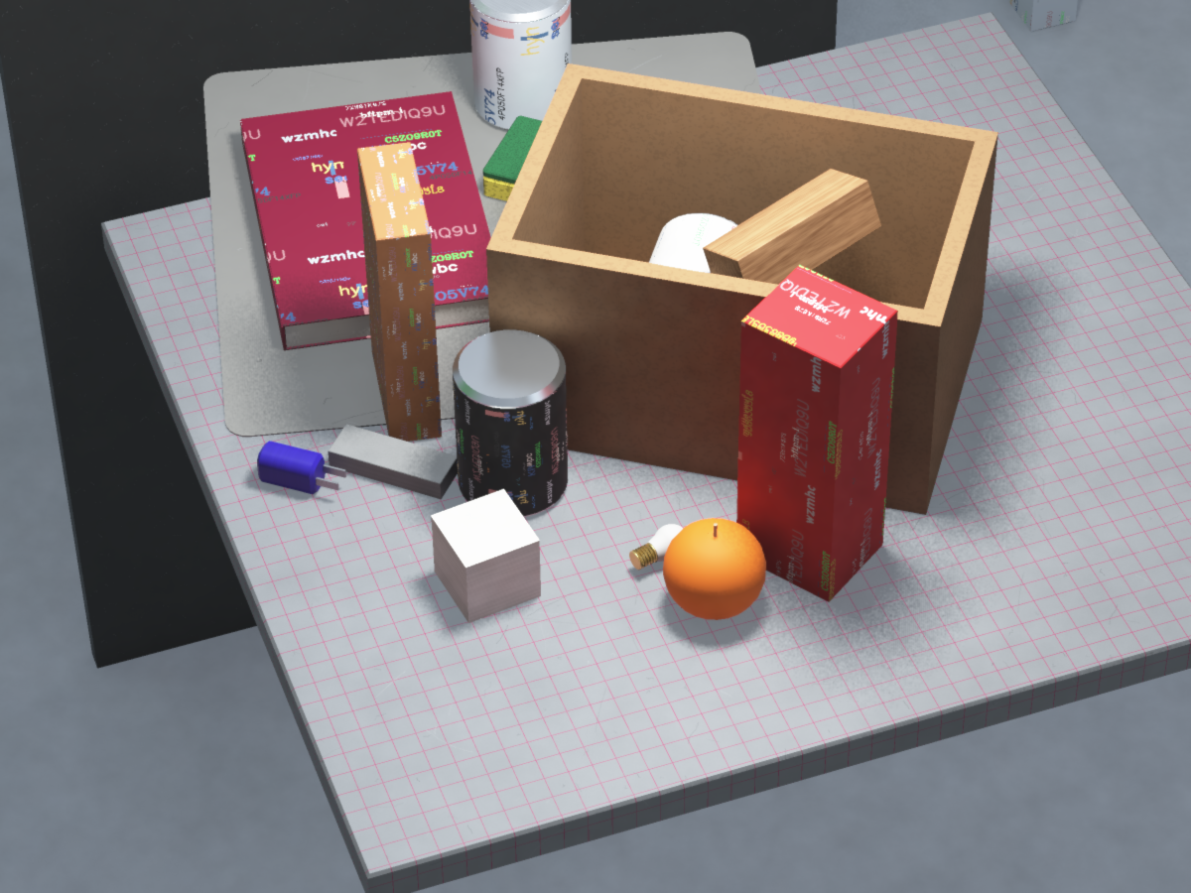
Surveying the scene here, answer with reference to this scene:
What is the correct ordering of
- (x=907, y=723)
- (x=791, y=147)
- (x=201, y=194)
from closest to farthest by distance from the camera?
1. (x=907, y=723)
2. (x=791, y=147)
3. (x=201, y=194)

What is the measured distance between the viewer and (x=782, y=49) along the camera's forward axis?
3200 mm

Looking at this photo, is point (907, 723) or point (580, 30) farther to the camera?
point (580, 30)

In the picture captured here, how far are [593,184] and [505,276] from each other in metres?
0.20

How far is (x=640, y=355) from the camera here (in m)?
2.39

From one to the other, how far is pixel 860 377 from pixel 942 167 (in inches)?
10.27

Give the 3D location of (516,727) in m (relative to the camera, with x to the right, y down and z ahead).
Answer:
(-0.050, 0.178, 2.294)

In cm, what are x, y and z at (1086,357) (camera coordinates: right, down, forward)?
(34.2, -6.2, 253.4)

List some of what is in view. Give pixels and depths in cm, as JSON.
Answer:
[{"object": "plug", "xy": [295, 468], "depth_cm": 242.8}, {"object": "cube", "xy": [486, 556], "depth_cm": 232.9}]

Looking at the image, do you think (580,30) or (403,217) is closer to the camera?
(403,217)

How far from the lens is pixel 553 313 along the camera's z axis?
238.6 cm

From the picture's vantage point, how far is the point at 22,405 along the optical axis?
3.68m

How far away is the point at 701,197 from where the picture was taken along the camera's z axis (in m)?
2.54

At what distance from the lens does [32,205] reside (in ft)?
9.92

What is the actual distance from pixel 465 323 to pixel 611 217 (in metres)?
0.13

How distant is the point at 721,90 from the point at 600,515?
0.30 m

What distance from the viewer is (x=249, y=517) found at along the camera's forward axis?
2430mm

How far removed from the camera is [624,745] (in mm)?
2282
